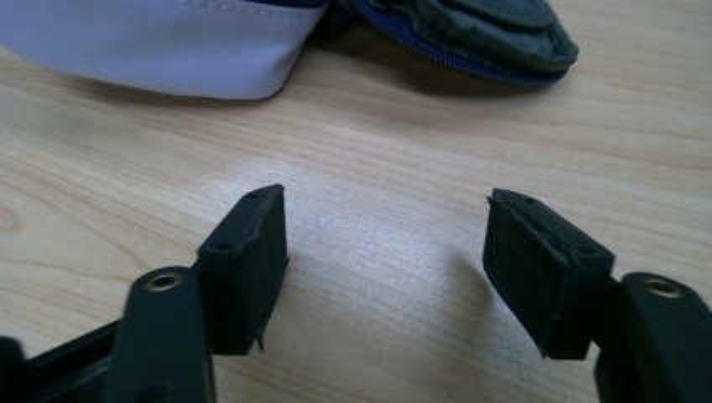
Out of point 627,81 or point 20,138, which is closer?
point 20,138

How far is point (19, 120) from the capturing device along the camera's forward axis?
0.131 m

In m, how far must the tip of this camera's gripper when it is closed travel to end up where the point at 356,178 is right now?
0.021

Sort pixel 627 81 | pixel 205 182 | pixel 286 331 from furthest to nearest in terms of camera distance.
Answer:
pixel 627 81
pixel 205 182
pixel 286 331

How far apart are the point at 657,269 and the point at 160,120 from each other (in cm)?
17.6

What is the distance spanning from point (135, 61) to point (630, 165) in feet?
0.579

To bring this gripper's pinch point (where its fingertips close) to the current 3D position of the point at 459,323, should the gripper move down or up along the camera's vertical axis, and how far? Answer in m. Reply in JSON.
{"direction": "down", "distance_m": 0.028}

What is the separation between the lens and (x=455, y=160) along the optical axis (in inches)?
5.15

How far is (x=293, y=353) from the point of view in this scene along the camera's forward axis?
3.83 inches

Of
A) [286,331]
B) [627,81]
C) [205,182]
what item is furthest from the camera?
[627,81]

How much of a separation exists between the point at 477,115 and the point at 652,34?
110 millimetres

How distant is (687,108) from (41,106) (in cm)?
25.5

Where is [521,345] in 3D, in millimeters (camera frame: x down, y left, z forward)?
(40, -46, 101)

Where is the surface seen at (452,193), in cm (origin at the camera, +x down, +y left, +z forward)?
(-0.2, -3.3, 12.4)

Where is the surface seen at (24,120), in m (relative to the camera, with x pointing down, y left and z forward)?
(-0.029, 0.120, 0.131)

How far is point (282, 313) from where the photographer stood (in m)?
0.103

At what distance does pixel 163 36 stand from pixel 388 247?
0.096 metres

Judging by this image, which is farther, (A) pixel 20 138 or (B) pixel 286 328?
(A) pixel 20 138

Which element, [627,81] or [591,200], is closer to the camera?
[591,200]

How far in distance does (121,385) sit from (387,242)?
0.263 ft

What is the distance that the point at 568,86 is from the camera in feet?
0.502

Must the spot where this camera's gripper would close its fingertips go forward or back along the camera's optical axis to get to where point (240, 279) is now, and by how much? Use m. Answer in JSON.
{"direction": "back", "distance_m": 0.047}

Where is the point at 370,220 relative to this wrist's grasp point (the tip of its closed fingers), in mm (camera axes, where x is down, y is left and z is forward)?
(0, 4, 5)

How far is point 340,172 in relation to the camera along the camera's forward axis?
0.126 meters

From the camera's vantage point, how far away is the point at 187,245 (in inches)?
4.37

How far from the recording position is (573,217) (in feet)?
0.399

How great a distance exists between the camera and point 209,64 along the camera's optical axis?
12.2 cm
